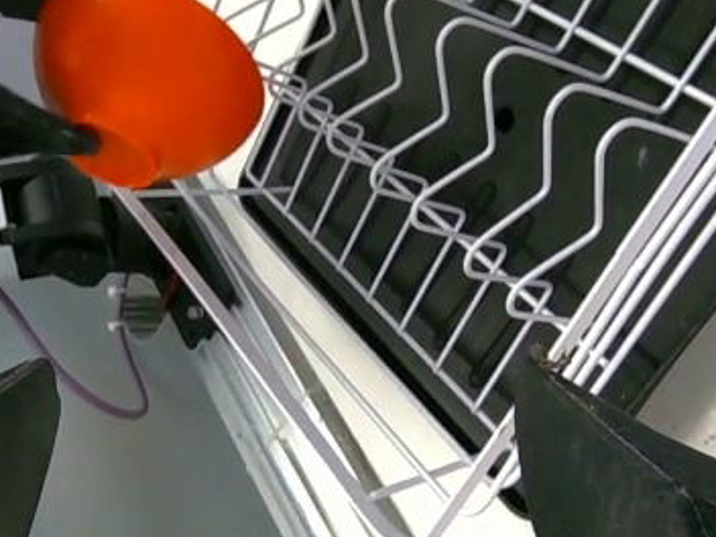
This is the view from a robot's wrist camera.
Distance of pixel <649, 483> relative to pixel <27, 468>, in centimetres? Close to 9.7 cm.
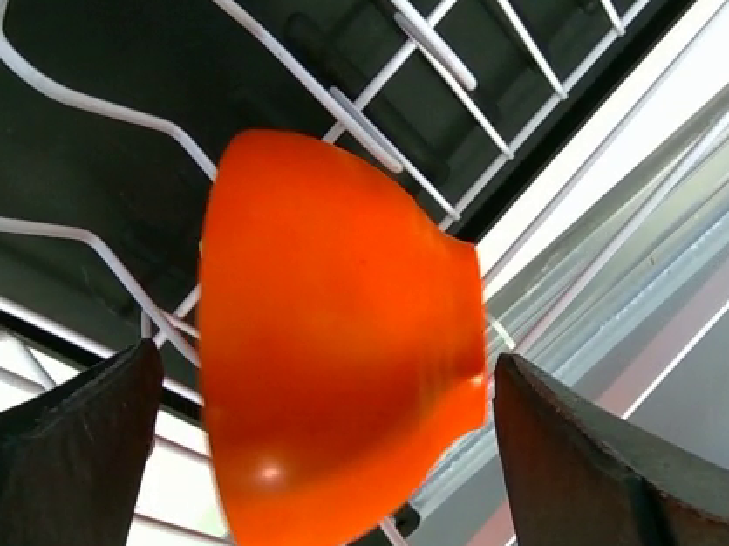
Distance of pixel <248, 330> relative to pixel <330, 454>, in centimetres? Close to 3.0 cm.
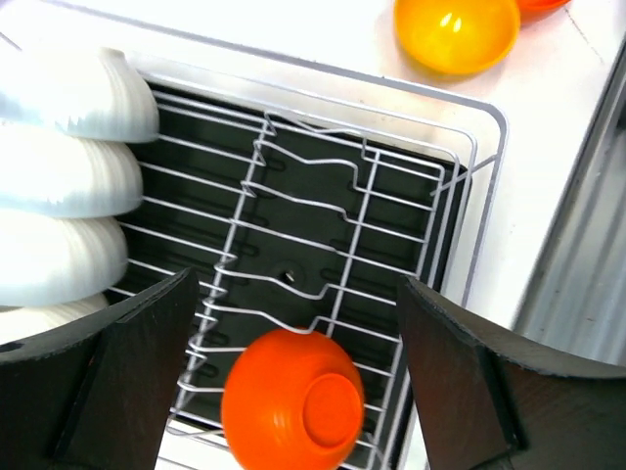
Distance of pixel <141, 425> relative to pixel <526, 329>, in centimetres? Close to 38.0 cm.
